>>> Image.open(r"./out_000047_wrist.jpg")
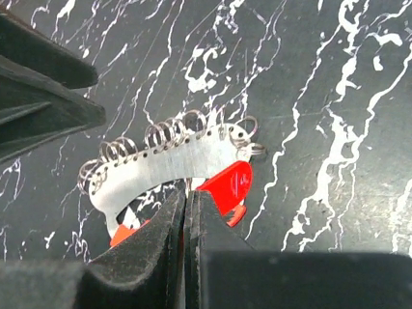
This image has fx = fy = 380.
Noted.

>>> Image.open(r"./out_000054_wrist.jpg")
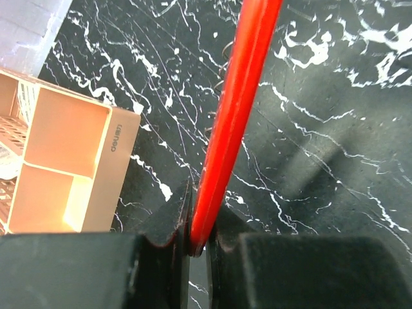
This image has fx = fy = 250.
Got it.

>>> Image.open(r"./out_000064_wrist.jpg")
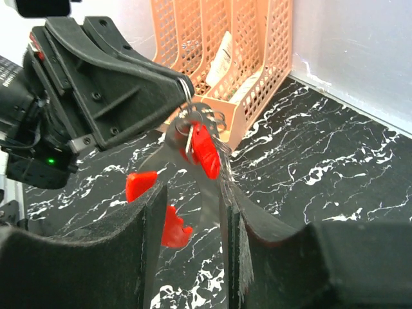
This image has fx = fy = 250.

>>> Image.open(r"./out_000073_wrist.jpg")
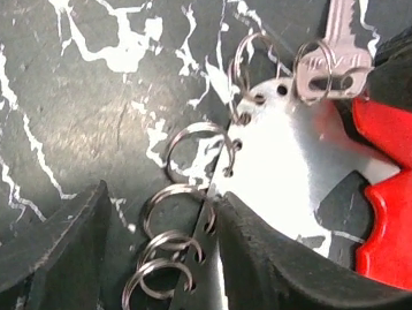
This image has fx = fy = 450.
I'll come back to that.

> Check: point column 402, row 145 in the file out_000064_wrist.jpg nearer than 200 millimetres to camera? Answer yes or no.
No.
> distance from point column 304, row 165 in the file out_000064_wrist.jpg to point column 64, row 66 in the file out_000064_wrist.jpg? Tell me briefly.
About 414 millimetres, straight-line.
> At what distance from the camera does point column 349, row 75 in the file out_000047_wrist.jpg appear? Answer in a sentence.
It's roughly 279 millimetres from the lens.
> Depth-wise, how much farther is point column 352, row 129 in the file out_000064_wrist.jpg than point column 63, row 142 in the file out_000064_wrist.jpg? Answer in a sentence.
It's 237 millimetres farther away.
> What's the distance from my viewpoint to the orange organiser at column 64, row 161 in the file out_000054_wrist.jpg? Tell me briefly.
290 millimetres from the camera.
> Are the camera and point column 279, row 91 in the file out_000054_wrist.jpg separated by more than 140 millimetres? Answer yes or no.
Yes.
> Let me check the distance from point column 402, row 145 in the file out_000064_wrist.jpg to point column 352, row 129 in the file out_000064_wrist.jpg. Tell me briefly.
Around 85 millimetres, point to point.
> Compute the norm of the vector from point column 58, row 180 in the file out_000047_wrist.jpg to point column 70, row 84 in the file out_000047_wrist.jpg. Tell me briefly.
Roughly 123 millimetres.
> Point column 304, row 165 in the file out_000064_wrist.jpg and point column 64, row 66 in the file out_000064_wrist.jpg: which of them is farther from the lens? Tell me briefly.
Farther: point column 304, row 165 in the file out_000064_wrist.jpg
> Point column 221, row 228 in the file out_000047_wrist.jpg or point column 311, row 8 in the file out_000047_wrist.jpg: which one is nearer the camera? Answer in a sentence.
I'd say point column 221, row 228 in the file out_000047_wrist.jpg.
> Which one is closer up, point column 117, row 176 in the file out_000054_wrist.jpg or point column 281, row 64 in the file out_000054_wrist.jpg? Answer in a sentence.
That would be point column 281, row 64 in the file out_000054_wrist.jpg.
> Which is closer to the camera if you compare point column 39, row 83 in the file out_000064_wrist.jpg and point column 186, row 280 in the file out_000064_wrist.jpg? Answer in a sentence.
That's point column 39, row 83 in the file out_000064_wrist.jpg.
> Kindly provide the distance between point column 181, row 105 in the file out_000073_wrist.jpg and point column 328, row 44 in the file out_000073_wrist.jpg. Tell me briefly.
60 millimetres or so.
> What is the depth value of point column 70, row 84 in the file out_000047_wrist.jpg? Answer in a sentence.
The camera is 270 millimetres from point column 70, row 84 in the file out_000047_wrist.jpg.
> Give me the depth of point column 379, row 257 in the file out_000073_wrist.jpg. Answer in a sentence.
It's about 167 millimetres away.
